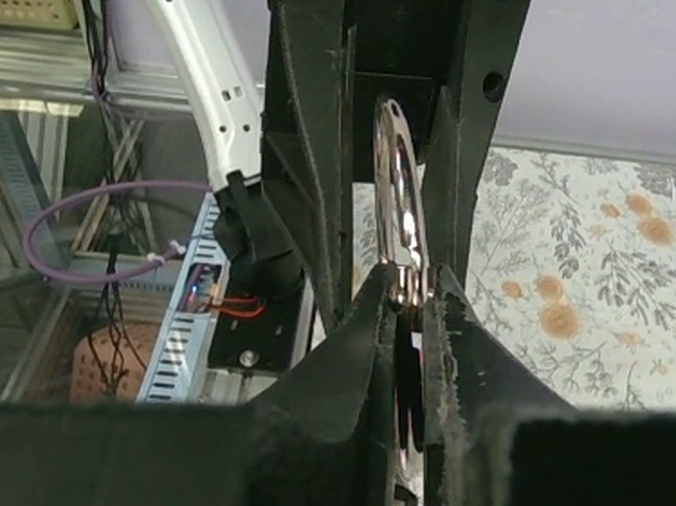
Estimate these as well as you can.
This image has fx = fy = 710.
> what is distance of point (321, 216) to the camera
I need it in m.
0.216 metres
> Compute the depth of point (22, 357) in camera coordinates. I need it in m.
0.640 metres
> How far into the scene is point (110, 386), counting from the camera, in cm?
62.5 centimetres
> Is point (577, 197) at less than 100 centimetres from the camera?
yes
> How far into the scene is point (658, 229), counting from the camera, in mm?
751 millimetres
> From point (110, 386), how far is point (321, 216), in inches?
18.3 inches
